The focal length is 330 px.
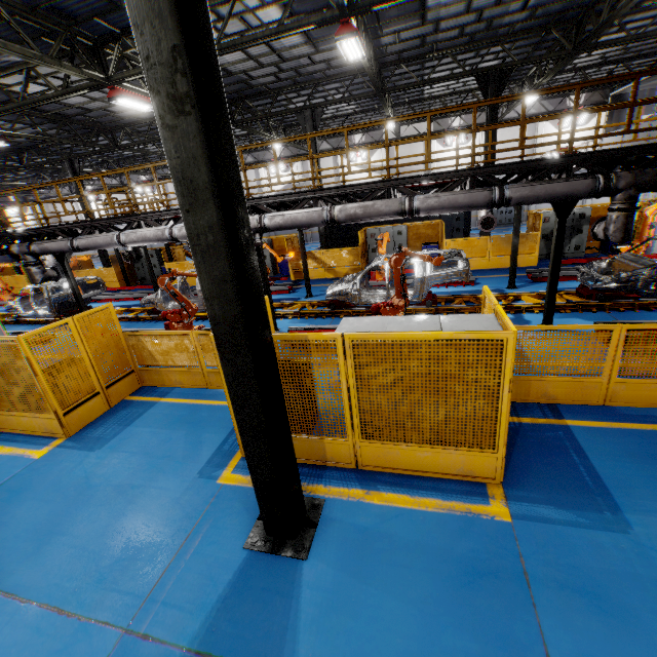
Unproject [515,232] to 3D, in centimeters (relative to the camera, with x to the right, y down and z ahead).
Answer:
(656, -336, 1151)

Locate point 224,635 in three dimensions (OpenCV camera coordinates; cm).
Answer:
(-103, 304, 325)

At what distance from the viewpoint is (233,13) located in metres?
9.51

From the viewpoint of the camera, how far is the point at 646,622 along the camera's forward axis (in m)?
2.97

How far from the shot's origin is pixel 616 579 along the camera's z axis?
10.8 ft

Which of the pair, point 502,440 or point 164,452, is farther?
point 164,452

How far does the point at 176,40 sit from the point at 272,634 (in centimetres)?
511

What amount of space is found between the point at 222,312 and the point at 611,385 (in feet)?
21.0

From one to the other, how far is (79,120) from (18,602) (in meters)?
21.3

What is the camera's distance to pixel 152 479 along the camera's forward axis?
5336 mm

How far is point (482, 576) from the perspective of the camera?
3.47 meters

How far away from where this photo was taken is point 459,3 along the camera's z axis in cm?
1034

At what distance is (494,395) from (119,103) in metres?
14.1

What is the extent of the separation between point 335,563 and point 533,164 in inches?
346

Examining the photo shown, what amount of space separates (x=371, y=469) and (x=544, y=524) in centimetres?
221

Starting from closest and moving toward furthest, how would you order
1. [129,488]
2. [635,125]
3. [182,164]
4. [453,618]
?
[182,164], [453,618], [129,488], [635,125]

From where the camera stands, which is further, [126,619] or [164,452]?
[164,452]

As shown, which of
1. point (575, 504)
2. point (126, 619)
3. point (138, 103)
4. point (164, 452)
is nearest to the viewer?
point (126, 619)

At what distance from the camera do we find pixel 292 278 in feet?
59.9

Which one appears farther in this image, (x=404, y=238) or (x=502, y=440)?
(x=404, y=238)

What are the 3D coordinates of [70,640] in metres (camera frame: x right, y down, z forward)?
(-2.65, 3.20, 3.37)

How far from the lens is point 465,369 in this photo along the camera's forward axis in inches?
158

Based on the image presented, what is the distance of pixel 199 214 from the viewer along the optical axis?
2729 millimetres
